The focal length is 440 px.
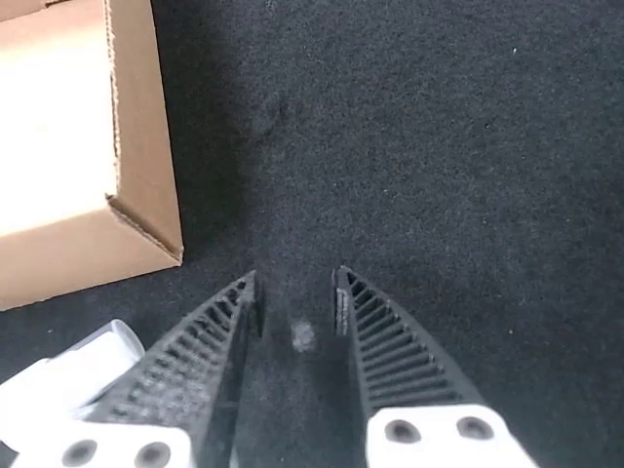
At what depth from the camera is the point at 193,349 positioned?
9.8 cm

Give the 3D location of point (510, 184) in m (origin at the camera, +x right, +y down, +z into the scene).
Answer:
(0.069, -0.015, 0.151)

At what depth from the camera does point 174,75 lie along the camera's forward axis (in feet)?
0.617

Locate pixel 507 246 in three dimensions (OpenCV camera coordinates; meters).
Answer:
(0.065, 0.005, 0.144)

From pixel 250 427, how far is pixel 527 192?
118mm

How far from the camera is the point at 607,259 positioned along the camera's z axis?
138 mm

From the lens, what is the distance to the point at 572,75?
0.531 ft

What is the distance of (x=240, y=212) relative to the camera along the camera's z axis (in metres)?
0.162

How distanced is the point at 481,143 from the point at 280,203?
75mm

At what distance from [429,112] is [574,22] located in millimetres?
67

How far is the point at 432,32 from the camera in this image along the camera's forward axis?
0.177 metres

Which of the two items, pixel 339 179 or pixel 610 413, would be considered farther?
pixel 339 179

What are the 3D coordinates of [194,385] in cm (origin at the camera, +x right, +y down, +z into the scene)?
(-2.2, 3.1, 8.9)

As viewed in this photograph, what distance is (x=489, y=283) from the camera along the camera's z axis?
0.141m

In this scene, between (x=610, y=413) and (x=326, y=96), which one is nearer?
(x=610, y=413)

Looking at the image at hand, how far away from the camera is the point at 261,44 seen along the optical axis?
0.188 metres

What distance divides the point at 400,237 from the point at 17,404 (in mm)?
131

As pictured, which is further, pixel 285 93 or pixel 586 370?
pixel 285 93

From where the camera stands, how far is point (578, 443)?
4.85 inches

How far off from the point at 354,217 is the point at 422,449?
0.299 feet
